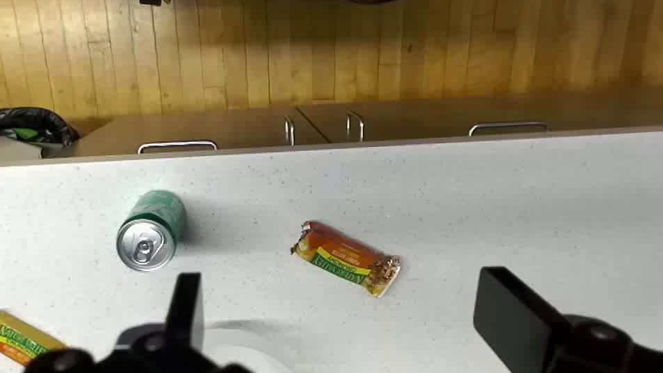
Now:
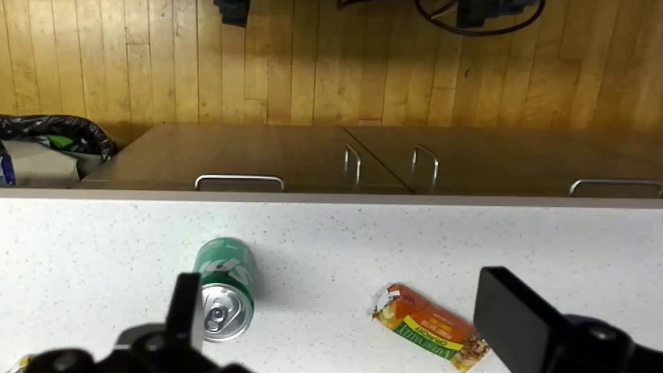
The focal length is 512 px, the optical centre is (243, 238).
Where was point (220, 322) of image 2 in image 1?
[147, 253]
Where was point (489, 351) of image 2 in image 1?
[395, 276]
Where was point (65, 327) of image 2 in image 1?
[26, 282]
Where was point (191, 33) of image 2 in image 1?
[148, 29]
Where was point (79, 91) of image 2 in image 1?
[47, 90]
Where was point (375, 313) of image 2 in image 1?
[293, 248]
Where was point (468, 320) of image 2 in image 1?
[374, 248]
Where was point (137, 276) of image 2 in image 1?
[85, 231]
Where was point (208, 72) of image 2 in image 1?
[167, 64]
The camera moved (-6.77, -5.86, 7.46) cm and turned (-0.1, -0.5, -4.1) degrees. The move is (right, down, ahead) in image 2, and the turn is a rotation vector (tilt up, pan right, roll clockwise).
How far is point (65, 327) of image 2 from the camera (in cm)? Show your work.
In image 1: (26, 282)
Lens distortion: small
Without the rotation = (26, 282) rotated by (0.1, 0.5, 4.1) degrees = (29, 266)
Parallax in y = 266 − 327 = -61 px
Pixels from centre = 266 − 238 = 28 px
Depth = (focal length × move down − pixels from centre × move ahead) / parallax = (512 × (-5.86) − 28 × 7.46) / (-61) = (-3000.32 − 208.88) / (-61) = -3209.2 / (-61) = 52.6 cm
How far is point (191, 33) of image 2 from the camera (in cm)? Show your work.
In image 1: (148, 29)
Lens distortion: small
Without the rotation = (148, 29) rotated by (0.1, 0.5, 4.1) degrees = (168, 22)
Parallax in x = 168 − 191 = -23 px
Pixels from centre = 168 − 243 = -75 px
Depth = (focal length × move right − pixels from centre × move ahead) / parallax = (512 × (-6.77) − (-75) × 7.46) / (-23) = (-3466.24 − (-559.5)) / (-23) = -2906.74 / (-23) = 126.4 cm
